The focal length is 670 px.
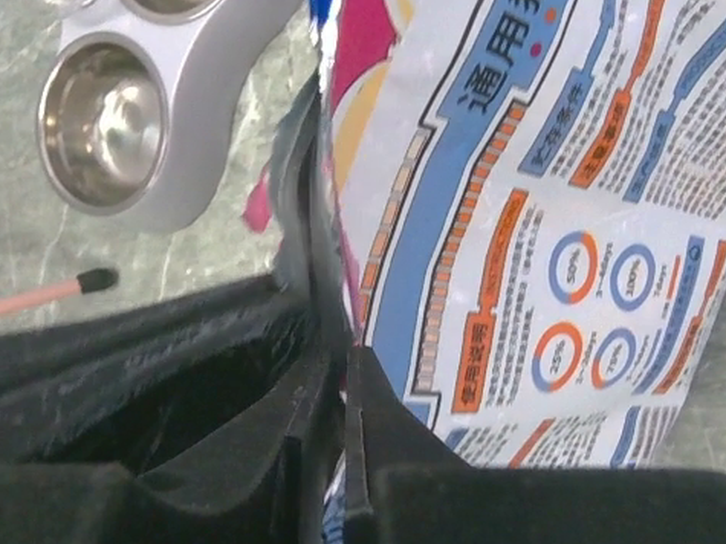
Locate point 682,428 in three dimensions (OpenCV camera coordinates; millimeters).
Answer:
(184, 90, 380)

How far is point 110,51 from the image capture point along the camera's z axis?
489 millimetres

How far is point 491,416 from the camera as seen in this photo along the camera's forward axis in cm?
19.4

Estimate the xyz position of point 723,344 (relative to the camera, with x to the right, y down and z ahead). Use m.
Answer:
(0.201, 0.041, 0.368)

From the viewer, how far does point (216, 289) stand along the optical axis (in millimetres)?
135

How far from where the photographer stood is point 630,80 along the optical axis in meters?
0.192

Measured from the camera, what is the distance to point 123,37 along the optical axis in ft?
1.550

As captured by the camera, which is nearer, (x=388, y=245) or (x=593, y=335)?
(x=388, y=245)

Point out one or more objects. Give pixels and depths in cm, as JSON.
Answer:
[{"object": "steel double bowl", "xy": [231, 86], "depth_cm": 48.7}]

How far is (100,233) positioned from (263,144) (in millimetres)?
182

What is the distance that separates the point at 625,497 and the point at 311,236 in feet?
0.344

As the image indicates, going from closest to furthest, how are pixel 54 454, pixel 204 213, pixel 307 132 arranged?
pixel 54 454, pixel 307 132, pixel 204 213

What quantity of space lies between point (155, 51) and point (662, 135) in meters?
0.364

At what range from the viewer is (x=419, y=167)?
144 mm

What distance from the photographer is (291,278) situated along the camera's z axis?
0.137 metres

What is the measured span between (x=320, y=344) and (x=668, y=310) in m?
0.168

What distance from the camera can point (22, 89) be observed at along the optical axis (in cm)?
59.8
